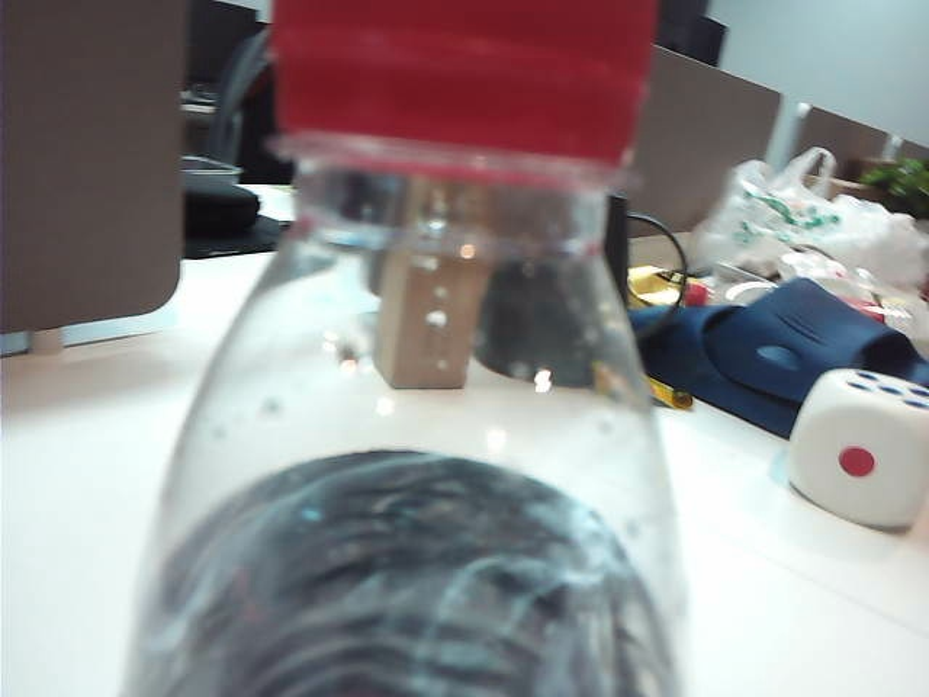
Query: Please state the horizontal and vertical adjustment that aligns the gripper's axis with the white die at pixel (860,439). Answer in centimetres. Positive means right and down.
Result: 24.6, 17.0
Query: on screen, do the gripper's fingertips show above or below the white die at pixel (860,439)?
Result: below
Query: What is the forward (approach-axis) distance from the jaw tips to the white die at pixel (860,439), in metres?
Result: 0.273
